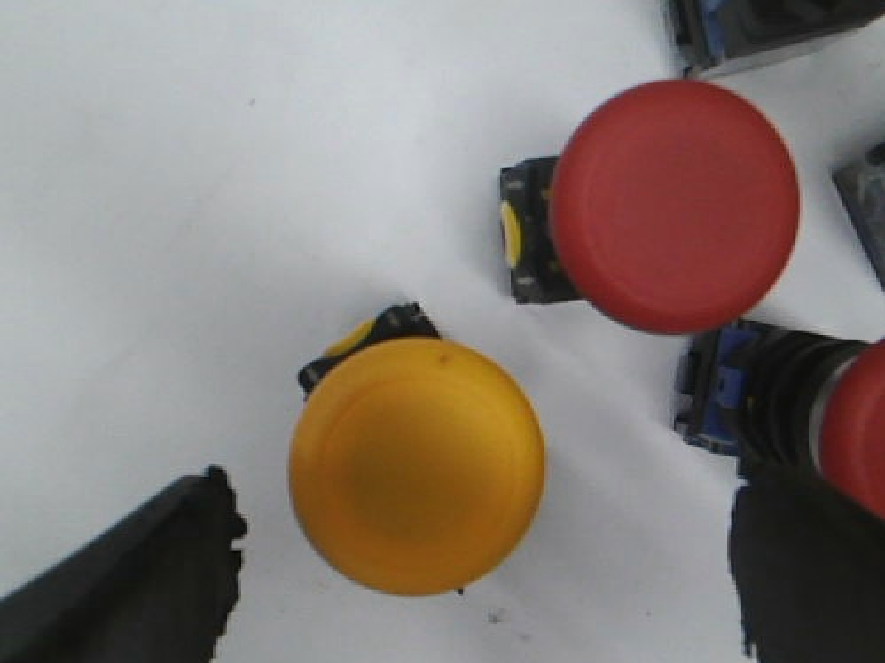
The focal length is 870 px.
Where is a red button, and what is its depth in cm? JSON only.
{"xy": [673, 206], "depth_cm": 12.9}
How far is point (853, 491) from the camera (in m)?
0.14
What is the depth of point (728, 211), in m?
0.13
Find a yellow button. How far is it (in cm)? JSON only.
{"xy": [417, 454], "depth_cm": 12.7}
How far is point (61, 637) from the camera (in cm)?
7.4
